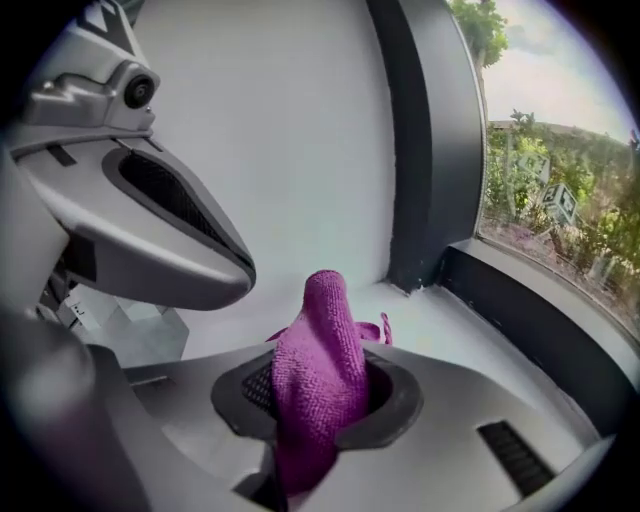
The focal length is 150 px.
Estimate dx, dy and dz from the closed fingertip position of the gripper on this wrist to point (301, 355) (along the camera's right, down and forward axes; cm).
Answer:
(-0.2, -0.6, -3.9)

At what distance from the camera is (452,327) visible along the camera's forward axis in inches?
4.25

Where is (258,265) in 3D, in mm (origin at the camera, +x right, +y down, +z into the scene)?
(-58, 4, 135)

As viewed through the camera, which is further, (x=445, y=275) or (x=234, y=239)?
(x=445, y=275)

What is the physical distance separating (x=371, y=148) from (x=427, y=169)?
0.174ft

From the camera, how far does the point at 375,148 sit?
0.381 feet

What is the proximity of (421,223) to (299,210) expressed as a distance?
110 mm

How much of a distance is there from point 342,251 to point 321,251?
2.3cm

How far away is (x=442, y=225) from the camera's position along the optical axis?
0.400ft

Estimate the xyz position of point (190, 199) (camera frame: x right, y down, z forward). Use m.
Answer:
(-0.067, -0.032, 0.061)

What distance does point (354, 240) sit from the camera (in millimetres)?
152

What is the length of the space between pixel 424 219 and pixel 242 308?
0.199 meters

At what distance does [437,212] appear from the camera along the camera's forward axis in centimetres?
11.3

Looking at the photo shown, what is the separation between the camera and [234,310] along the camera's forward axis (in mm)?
145

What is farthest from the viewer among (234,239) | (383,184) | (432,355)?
(383,184)

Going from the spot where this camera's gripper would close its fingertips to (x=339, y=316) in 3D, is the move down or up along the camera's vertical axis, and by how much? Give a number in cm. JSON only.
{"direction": "up", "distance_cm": 2.1}

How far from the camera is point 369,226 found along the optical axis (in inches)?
5.88

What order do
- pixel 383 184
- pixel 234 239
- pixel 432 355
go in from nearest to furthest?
1. pixel 234 239
2. pixel 432 355
3. pixel 383 184

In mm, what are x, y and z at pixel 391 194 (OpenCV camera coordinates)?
(73, -69, 140)

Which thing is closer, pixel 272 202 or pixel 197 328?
pixel 272 202

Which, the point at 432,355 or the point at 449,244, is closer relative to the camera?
the point at 432,355

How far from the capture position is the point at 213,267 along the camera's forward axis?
0.049 metres

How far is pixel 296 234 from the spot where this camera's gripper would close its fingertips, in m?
0.083

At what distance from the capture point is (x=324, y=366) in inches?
2.50

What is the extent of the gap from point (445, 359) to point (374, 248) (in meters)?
0.126

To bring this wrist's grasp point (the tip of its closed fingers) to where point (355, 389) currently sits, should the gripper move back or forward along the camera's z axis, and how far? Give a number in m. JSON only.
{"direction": "back", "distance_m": 0.052}

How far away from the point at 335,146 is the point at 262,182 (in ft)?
0.222
